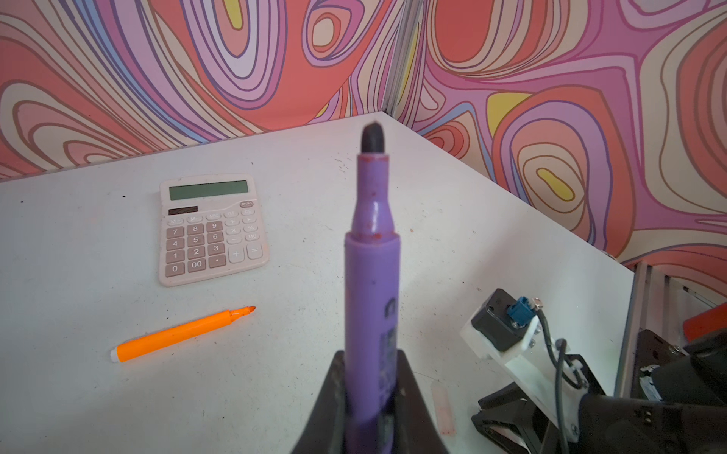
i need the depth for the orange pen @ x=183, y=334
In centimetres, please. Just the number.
25.5
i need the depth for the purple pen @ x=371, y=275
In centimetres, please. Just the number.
6.1
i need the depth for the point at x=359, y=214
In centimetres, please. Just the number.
6.1
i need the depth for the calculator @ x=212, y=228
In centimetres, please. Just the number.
33.6
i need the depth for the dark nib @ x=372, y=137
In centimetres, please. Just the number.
5.9
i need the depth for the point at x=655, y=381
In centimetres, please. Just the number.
30.8
